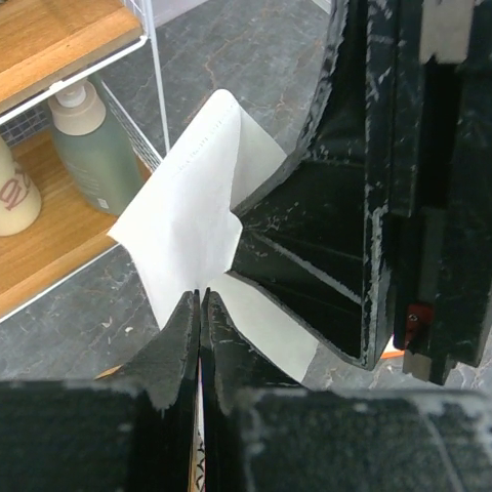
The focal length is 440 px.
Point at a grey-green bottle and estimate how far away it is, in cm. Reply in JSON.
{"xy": [89, 137], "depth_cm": 39.6}
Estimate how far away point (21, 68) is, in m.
0.29
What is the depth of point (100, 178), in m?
0.44
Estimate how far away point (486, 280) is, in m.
0.09
